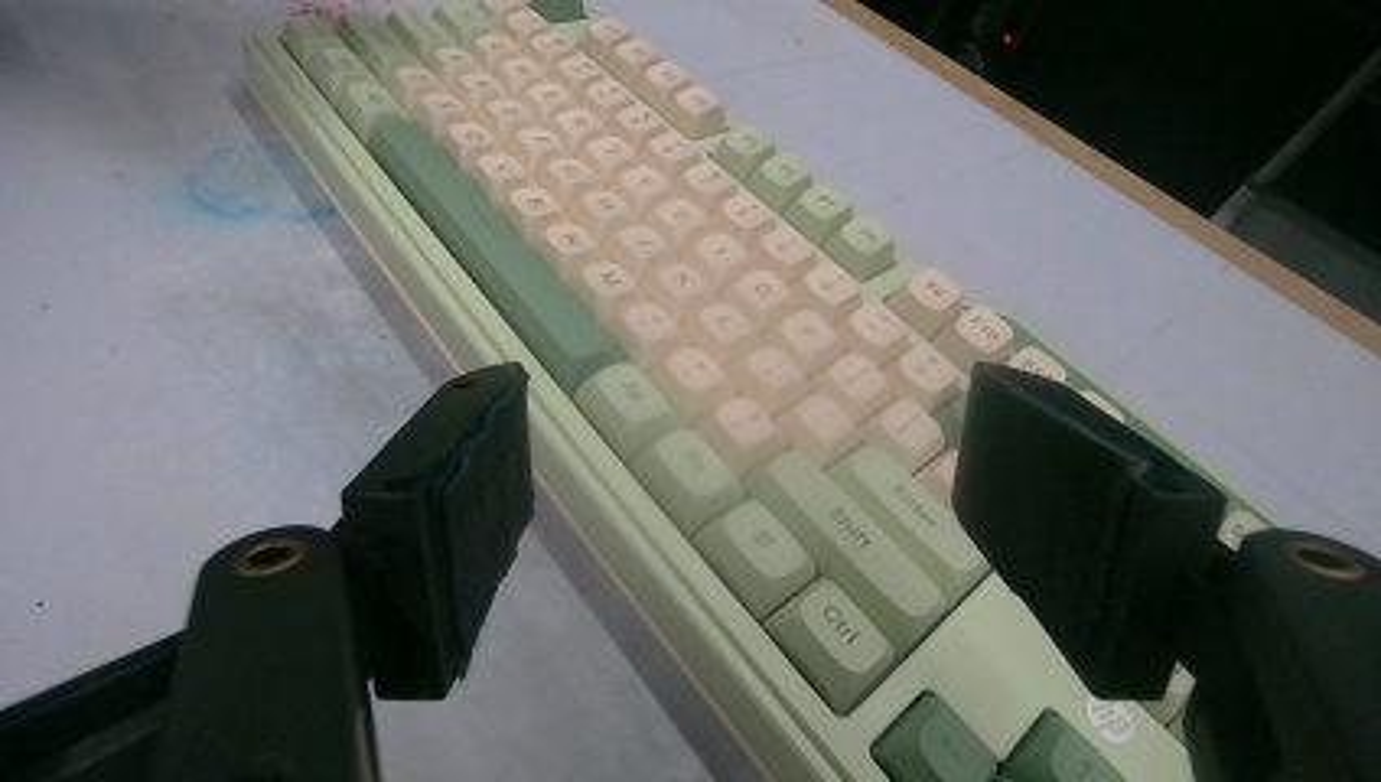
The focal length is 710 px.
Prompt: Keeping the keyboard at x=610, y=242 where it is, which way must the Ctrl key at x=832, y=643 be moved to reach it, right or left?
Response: Left.

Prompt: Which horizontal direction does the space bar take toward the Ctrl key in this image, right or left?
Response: Right.

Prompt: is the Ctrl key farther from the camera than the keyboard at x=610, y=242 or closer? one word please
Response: Closer.

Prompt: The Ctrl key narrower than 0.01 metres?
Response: No.

